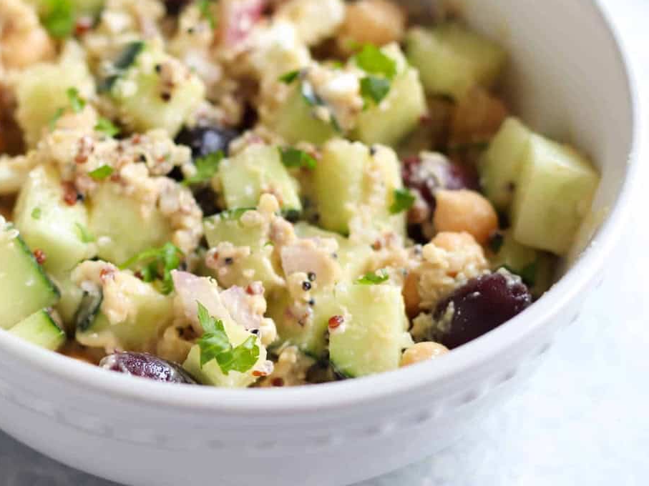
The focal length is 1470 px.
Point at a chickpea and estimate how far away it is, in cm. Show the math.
Location: (373, 21)
Edge pixels: (341, 28), (404, 13)
Span in pixels = sqrt((404 - 341)^2 + (28 - 13)^2) = 65 px
Real span: about 1.3 cm
Distance = focal length * real span / span in pixels = 1470 * 1.3 / 65 = 29.4 cm
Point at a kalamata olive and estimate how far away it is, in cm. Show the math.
Location: (480, 306)
Edge pixels: (431, 335), (523, 282)
Span in pixels = sqrt((523 - 431)^2 + (335 - 282)^2) = 106 px
Real span: about 1.7 cm
Distance = focal length * real span / span in pixels = 1470 * 1.7 / 106 = 23.6 cm
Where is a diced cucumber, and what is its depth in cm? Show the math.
Location: (551, 196)
Edge pixels: (542, 249), (559, 144)
Span in pixels = sqrt((559 - 542)^2 + (249 - 144)^2) = 106 px
Real span: about 1.9 cm
Distance = focal length * real span / span in pixels = 1470 * 1.9 / 106 = 26.3 cm
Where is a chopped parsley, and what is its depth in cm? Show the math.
Location: (223, 345)
Edge pixels: (195, 302), (250, 368)
Span in pixels = sqrt((250 - 195)^2 + (368 - 302)^2) = 86 px
Real span: about 1.3 cm
Distance = focal length * real span / span in pixels = 1470 * 1.3 / 86 = 22.2 cm
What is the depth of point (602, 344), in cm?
27.8
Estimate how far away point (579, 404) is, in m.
0.267
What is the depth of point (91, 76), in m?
0.285
